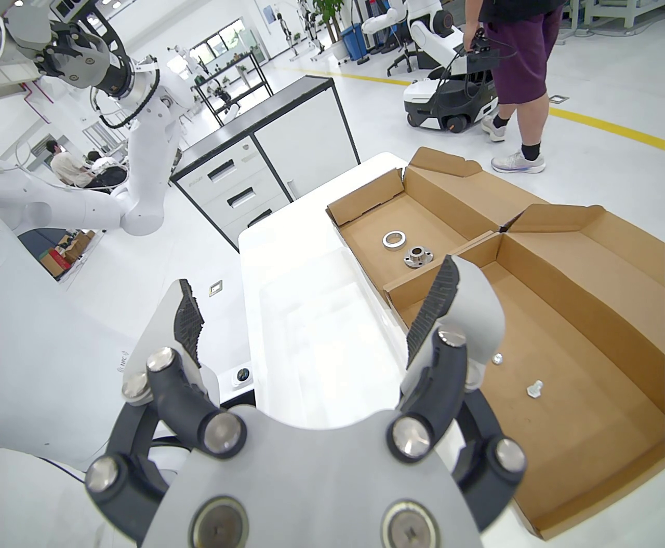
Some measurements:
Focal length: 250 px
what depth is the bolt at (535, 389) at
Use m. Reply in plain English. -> Somewhere near 0.300 m.
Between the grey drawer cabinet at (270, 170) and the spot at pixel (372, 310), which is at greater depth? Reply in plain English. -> It would be the grey drawer cabinet at (270, 170).
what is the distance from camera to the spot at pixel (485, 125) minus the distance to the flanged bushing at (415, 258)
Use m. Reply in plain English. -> It's 1.191 m farther away.
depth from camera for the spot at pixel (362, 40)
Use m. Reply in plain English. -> Around 4.228 m.
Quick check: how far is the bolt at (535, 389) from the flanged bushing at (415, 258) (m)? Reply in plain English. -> I'd say 0.273 m.
